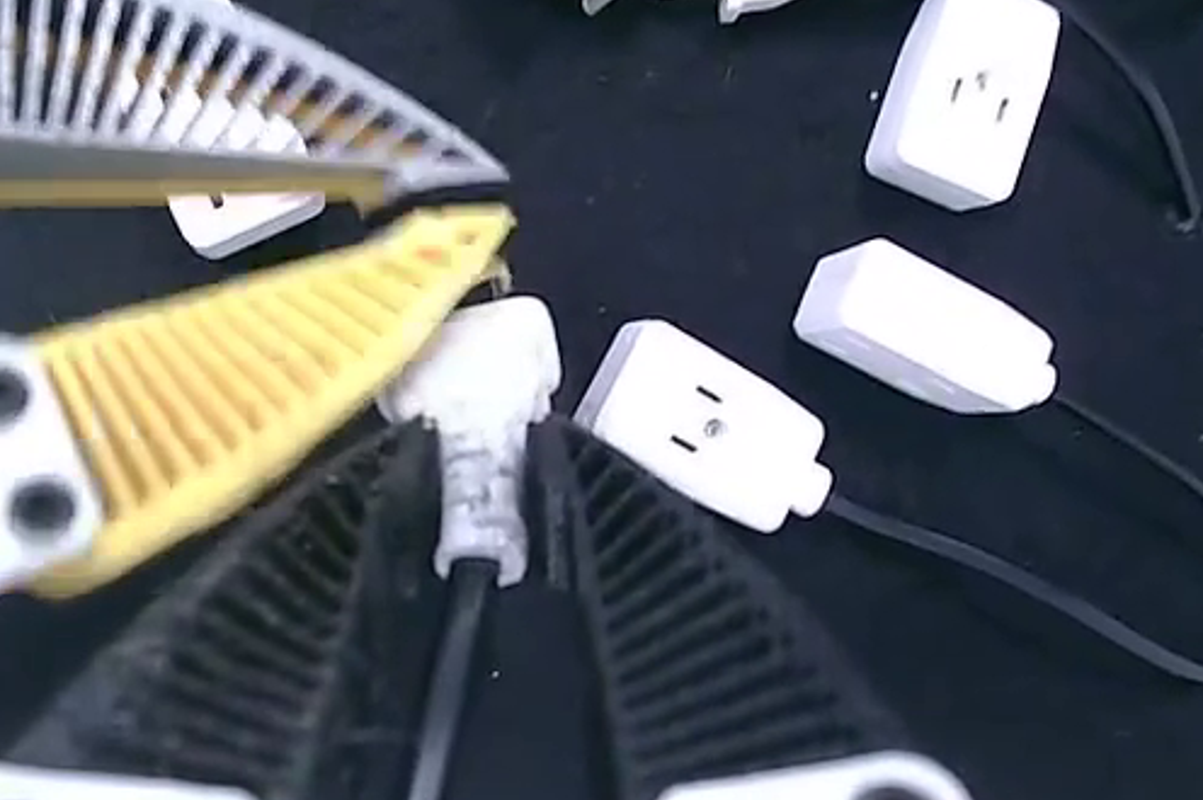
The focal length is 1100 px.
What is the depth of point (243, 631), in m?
0.09
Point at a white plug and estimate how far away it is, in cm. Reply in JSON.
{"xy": [668, 401], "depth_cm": 23.2}
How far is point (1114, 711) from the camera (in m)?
0.27
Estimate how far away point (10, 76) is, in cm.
9.4
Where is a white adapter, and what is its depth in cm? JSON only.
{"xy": [976, 61], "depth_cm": 24.9}
